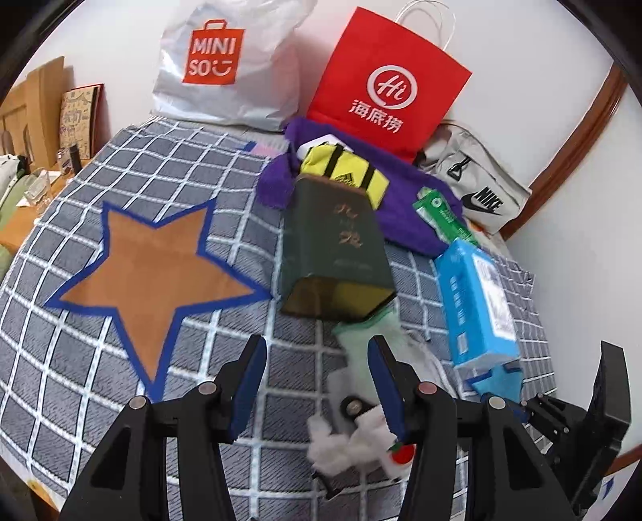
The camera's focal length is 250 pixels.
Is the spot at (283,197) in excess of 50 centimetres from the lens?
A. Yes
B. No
B. No
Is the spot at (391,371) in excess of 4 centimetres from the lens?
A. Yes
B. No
A. Yes
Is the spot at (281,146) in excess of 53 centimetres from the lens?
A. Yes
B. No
B. No
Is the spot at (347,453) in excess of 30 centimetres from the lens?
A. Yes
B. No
B. No
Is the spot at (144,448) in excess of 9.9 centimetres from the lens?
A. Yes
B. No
B. No
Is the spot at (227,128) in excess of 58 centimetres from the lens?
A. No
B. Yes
A. No
